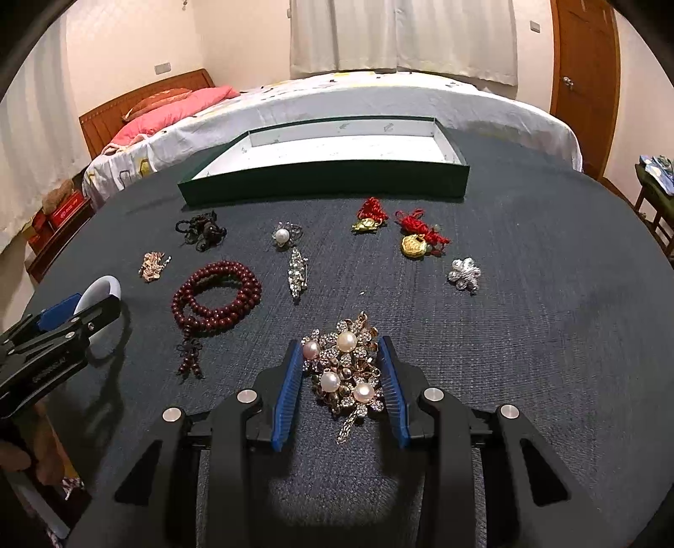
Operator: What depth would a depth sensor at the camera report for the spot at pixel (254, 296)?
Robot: Approx. 16.1 cm.
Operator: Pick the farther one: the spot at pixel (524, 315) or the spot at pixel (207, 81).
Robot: The spot at pixel (207, 81).
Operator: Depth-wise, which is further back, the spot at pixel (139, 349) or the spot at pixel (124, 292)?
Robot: The spot at pixel (124, 292).
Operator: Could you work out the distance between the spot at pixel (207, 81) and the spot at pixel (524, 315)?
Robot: Approx. 263.7 cm.
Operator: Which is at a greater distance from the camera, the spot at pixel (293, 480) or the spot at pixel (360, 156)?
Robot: The spot at pixel (360, 156).
